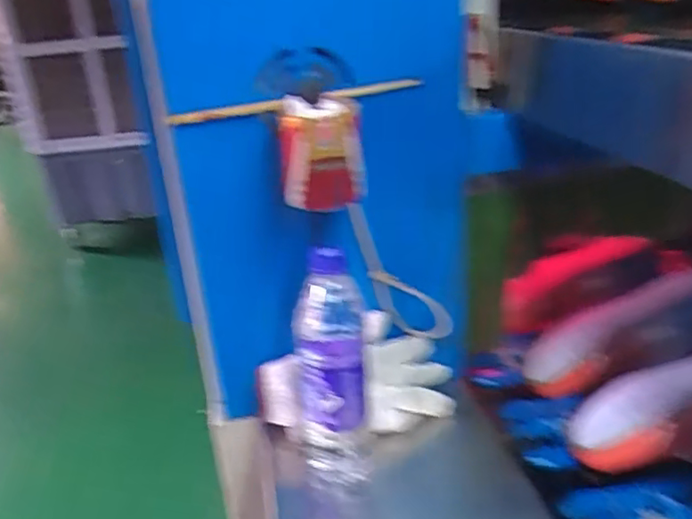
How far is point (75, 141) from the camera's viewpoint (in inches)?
100.18

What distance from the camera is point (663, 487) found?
1.966ft

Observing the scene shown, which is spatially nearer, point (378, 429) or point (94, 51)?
point (378, 429)

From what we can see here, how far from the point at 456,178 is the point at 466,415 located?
26.5 cm

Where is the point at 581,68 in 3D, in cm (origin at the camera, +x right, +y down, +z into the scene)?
(21.0, -17.1, 54.3)

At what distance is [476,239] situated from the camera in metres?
0.707

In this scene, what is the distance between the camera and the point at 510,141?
60.5 cm

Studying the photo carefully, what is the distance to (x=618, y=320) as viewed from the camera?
74.6cm

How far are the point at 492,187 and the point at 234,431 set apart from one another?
386 millimetres

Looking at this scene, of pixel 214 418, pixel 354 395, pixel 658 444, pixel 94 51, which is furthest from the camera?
pixel 94 51

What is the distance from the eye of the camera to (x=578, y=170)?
619 mm

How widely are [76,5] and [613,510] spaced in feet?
8.724

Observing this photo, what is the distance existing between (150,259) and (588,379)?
217.5 centimetres

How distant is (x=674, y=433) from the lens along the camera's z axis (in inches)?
23.33

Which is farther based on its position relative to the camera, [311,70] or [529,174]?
[529,174]

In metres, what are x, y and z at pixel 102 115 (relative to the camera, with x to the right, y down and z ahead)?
(-1.084, -0.643, 2.644)

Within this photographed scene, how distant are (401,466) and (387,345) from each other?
122mm

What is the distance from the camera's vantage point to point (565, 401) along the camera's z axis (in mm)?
691

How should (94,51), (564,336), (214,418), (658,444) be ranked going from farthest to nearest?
(94,51) > (564,336) > (214,418) > (658,444)

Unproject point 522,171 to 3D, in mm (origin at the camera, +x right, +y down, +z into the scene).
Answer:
(180, -90, 622)

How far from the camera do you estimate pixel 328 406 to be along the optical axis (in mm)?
536

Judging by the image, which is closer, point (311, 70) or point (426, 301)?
point (311, 70)

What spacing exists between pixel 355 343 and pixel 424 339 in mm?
143
